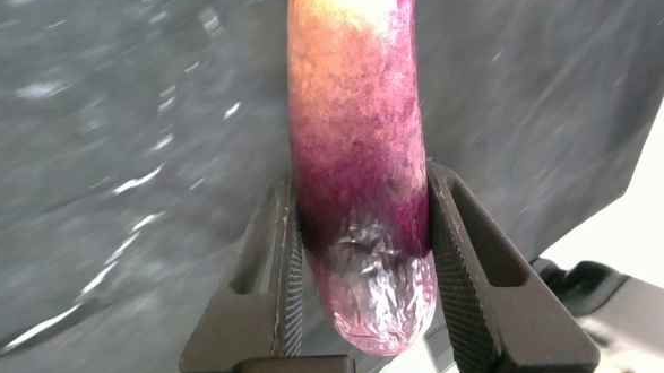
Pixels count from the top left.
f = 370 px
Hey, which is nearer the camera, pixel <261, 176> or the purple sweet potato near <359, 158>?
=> purple sweet potato near <359, 158>
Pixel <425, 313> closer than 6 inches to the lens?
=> yes
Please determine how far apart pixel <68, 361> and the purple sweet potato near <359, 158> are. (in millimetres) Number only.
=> 200
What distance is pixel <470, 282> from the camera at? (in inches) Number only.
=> 3.1
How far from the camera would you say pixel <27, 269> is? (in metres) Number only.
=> 0.159
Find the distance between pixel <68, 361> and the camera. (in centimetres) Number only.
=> 18.6
